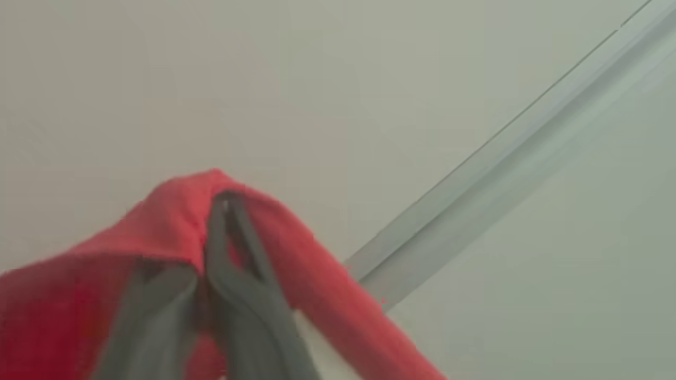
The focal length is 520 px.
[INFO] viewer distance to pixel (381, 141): 37.3 centimeters
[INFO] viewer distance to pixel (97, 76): 26.9 centimeters
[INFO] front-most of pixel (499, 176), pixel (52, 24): pixel (52, 24)
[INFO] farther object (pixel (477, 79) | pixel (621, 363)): pixel (621, 363)
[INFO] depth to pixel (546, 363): 57.3 centimeters
